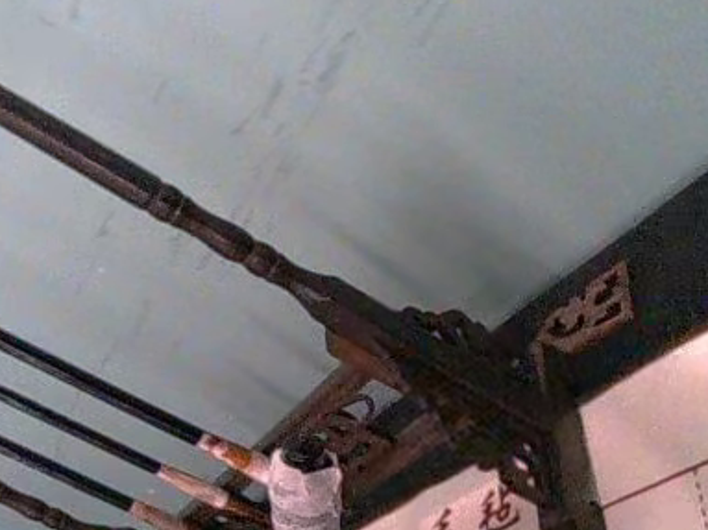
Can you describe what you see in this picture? I see a dark, carved wooden rack with several dark-handled brushes beside it, an object wrapped in white material, and a pale blue-grey surface behind them.
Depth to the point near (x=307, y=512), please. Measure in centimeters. 14.2 cm
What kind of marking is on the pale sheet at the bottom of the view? Dark Chinese-style characters
